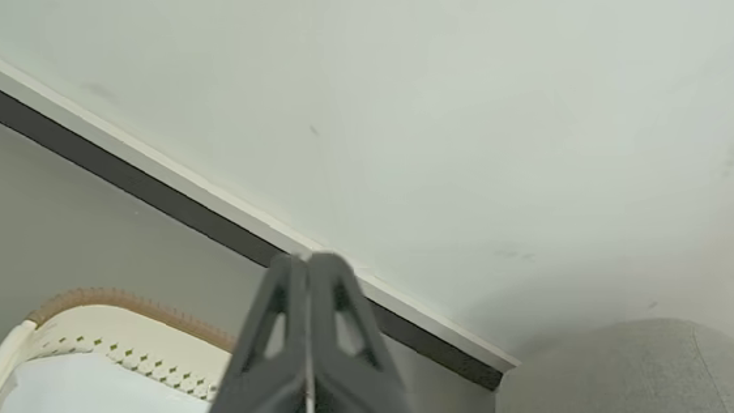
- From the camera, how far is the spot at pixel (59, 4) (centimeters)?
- 57 cm
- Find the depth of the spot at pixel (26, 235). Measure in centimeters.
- 59 cm
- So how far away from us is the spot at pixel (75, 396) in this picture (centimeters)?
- 44 cm
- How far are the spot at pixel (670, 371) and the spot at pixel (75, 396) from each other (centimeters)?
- 52 cm
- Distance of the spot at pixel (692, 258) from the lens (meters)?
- 0.78 m
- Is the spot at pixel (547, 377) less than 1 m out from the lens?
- Yes
